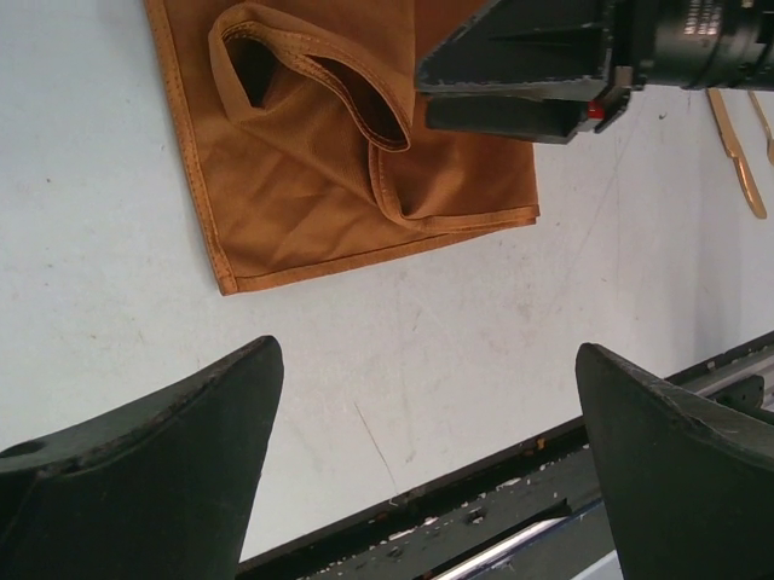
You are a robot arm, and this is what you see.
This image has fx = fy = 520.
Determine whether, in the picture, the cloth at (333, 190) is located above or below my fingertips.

Above

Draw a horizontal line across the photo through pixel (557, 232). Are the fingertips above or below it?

Below

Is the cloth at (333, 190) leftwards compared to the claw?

Yes

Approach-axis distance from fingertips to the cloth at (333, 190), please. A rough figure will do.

Approx. 15 centimetres

